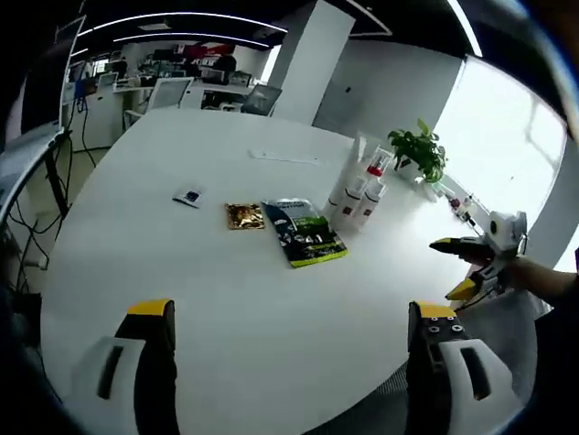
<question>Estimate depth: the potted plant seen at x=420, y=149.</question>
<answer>802 mm</answer>
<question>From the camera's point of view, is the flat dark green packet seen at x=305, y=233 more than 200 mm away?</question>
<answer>yes</answer>
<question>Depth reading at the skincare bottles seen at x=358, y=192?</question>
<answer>322 mm</answer>
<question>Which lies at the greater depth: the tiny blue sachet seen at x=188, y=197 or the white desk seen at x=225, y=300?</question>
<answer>the tiny blue sachet</answer>
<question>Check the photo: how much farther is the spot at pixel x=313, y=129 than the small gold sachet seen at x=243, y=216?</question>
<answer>750 mm</answer>
